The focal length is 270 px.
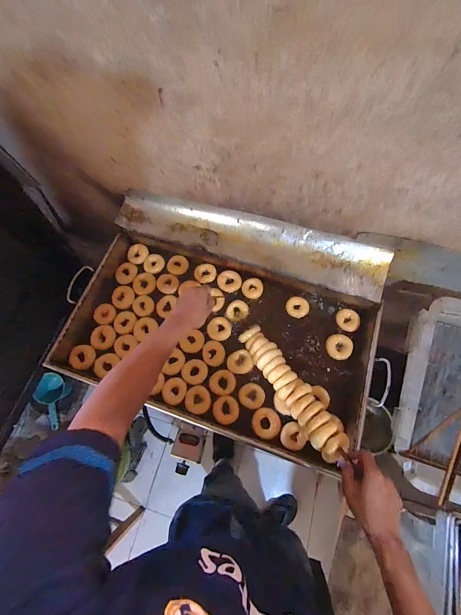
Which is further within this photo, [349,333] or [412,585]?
[349,333]

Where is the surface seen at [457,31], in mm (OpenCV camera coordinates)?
(293, -357, 344)

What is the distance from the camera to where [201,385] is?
760 millimetres

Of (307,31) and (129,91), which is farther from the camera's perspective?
(129,91)

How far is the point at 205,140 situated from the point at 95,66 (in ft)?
0.780

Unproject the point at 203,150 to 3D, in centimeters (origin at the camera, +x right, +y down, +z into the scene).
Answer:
(-6.3, -36.7, 62.1)

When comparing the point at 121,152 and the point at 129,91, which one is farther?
the point at 121,152

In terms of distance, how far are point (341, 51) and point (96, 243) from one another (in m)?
1.088

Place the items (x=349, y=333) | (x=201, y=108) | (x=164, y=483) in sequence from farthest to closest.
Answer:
(x=164, y=483) > (x=349, y=333) > (x=201, y=108)

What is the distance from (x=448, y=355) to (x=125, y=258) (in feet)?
3.466

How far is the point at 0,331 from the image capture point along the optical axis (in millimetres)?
813

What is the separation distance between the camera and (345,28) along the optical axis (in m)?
0.371

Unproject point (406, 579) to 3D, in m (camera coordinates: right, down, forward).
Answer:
(0.254, 0.392, 0.384)

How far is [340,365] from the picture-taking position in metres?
0.772

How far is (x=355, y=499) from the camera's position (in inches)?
18.99

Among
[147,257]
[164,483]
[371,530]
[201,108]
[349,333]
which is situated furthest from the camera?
[164,483]

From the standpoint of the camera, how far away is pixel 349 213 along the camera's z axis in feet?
2.207

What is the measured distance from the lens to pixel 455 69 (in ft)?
1.238

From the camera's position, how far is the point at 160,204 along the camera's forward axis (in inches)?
33.54

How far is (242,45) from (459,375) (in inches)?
38.08

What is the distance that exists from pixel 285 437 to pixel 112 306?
65.2cm

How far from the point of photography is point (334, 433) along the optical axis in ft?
1.971

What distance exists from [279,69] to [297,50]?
0.122ft
